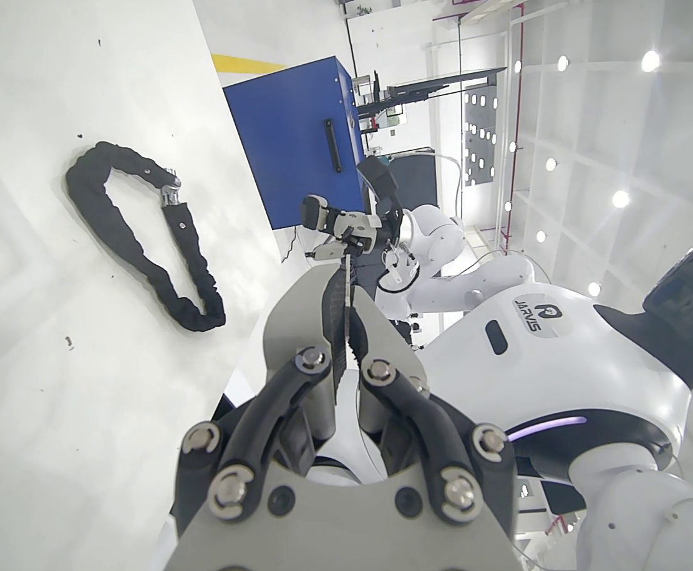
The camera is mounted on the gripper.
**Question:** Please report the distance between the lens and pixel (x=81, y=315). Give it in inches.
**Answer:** 10.1 in

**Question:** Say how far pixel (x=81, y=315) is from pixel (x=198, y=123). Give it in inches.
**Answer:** 14.6 in

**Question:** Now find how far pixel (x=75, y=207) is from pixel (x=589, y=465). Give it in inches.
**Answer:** 23.8 in

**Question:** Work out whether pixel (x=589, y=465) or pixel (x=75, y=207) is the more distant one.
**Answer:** Pixel (x=589, y=465)

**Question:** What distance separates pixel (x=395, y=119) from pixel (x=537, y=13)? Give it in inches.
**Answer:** 113.2 in

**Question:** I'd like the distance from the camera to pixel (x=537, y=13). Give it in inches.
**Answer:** 183.8 in

